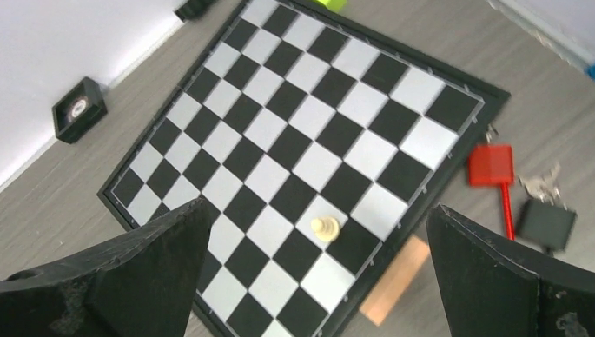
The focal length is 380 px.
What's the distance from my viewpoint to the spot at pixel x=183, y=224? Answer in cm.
12.7 cm.

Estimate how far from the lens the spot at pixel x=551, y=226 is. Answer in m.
0.257 m.

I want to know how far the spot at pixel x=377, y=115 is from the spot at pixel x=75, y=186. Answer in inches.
15.8 in.

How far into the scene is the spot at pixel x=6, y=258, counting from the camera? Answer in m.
0.516 m.

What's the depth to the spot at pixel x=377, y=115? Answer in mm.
334 mm.

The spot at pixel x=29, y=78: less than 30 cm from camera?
No.

